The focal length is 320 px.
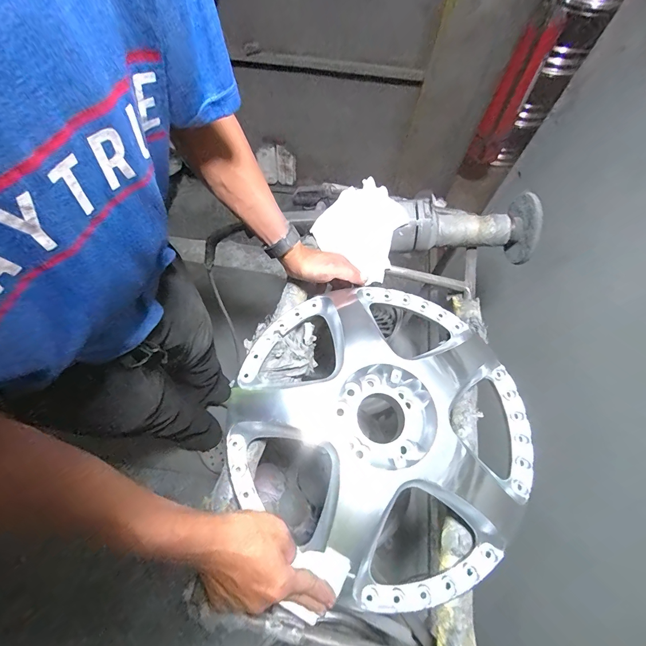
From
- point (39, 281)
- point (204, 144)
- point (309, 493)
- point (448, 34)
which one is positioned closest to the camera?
point (39, 281)

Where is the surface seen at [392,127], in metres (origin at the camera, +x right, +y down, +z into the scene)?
(0.292, -0.826, 1.347)

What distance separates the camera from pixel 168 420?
30.28 inches

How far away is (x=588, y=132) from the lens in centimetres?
70.6

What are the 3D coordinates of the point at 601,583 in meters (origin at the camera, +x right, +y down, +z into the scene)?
(0.502, 0.470, 0.574)

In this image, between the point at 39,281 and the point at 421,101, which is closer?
the point at 39,281

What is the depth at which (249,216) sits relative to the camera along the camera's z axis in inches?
18.50

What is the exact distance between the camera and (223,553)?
298 millimetres

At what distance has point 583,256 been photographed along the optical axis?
75.6 centimetres

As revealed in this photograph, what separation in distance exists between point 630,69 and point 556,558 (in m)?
0.953

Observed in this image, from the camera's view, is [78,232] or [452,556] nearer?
[78,232]

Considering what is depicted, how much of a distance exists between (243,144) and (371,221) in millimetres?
260

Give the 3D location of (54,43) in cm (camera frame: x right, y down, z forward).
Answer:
(-15.0, -15.6, 17.8)

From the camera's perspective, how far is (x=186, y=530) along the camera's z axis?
11.58 inches

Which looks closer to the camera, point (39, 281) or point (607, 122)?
point (39, 281)

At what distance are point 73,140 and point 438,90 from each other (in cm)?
137.5

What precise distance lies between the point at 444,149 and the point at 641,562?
136.3 cm

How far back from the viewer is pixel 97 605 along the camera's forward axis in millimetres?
1049

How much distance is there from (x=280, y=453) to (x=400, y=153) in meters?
1.294

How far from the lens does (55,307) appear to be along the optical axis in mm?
279

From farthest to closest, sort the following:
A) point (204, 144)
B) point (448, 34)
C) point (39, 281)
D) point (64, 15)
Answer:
point (448, 34)
point (204, 144)
point (39, 281)
point (64, 15)

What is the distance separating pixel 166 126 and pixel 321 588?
0.508 meters

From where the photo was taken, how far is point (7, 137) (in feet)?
0.589
